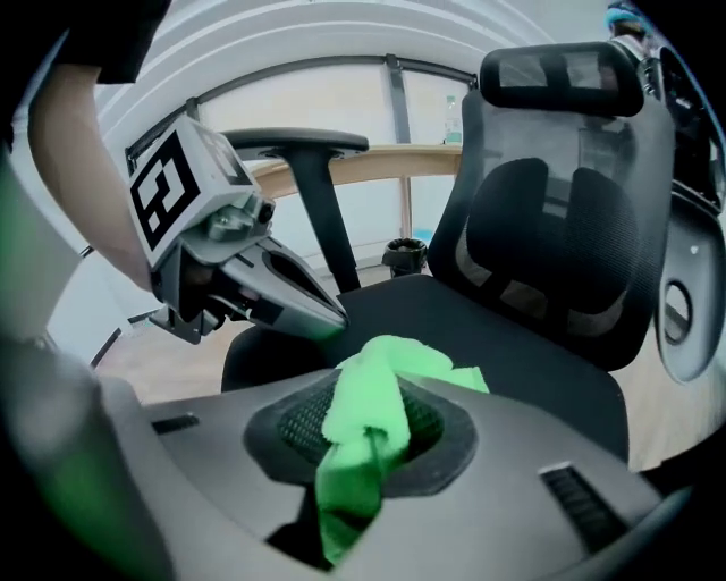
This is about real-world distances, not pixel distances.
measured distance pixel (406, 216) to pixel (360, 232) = 45 cm
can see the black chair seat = Y
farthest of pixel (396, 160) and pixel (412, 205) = pixel (412, 205)
